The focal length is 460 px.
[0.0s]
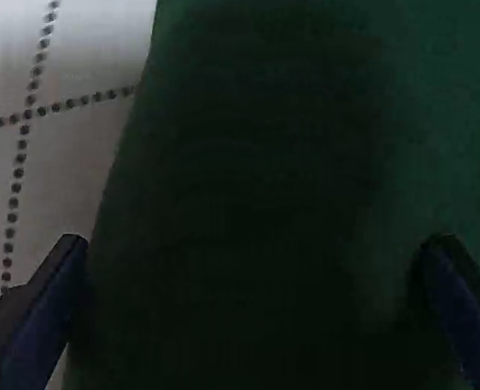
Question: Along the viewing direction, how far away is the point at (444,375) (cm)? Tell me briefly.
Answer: 10.9 cm.

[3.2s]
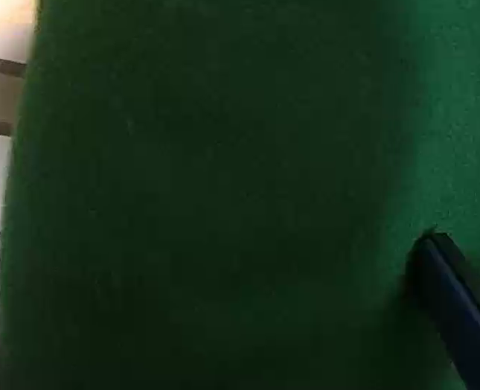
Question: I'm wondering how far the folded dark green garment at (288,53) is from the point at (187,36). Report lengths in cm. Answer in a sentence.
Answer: It comes to 2.1 cm.

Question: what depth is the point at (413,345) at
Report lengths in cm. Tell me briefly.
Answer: 10.4 cm from the camera.

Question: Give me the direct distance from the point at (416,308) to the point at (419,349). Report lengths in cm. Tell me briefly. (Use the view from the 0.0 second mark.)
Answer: Looks like 1.2 cm.

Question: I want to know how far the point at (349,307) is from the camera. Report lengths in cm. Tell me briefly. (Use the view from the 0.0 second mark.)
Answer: Looks like 10.8 cm.

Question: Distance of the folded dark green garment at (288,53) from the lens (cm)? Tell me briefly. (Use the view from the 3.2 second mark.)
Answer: About 9.0 cm from the camera.

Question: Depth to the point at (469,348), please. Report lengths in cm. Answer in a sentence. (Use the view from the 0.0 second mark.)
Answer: I'd estimate 8.4 cm.

